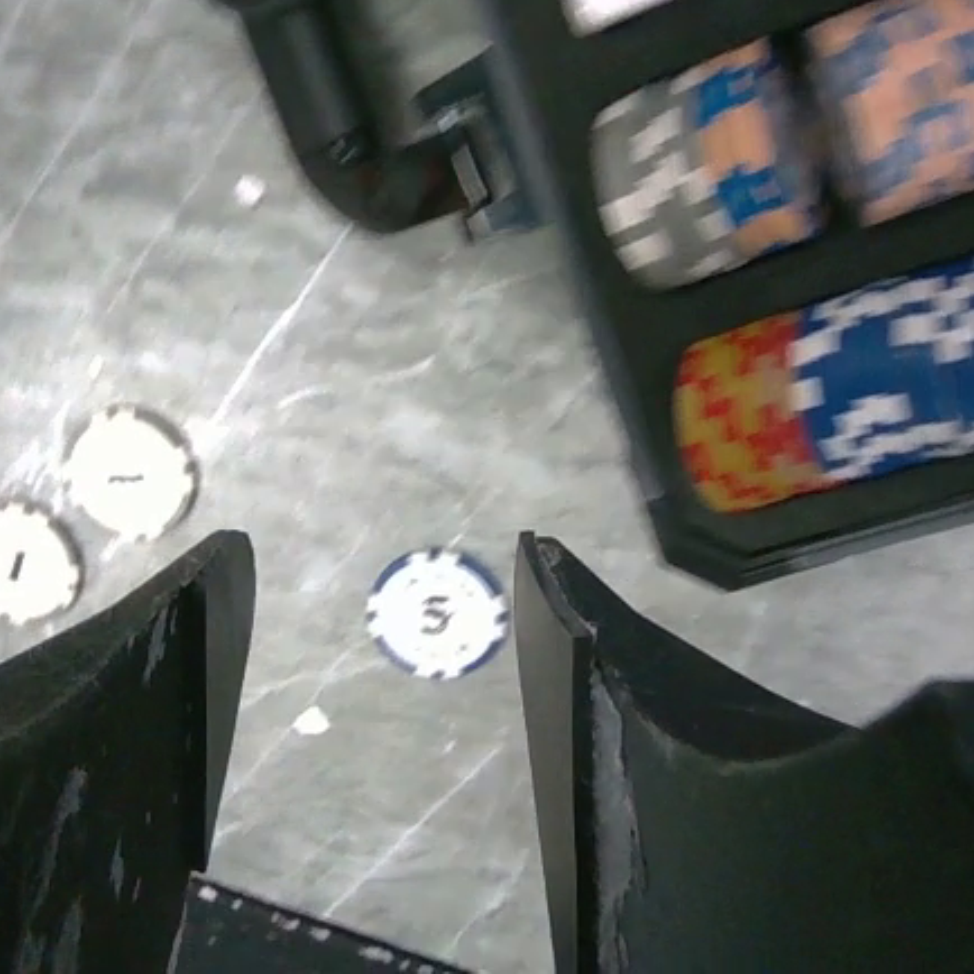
My fingers vs the blue-and-white poker chip at pixel <434, 609>: how far apart, left to right in m? Answer in JSON. Positive means right.

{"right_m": 0.01}

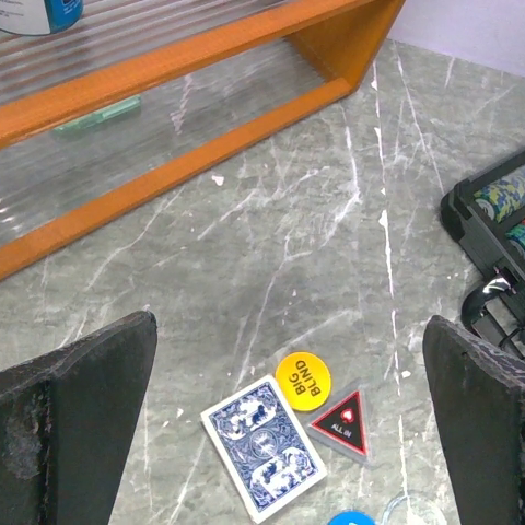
My fingers vs the triangular marker: how far apart, left to right in m? Answer in JSON. Use signs: + is right.

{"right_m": 0.03}

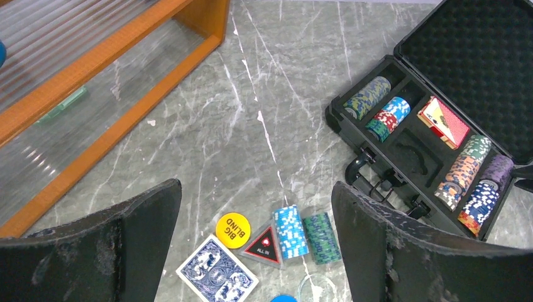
My fingers vs the yellow button: how far apart, left to right in m? Answer in JSON. Use signs: + is right.

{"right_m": -0.04}

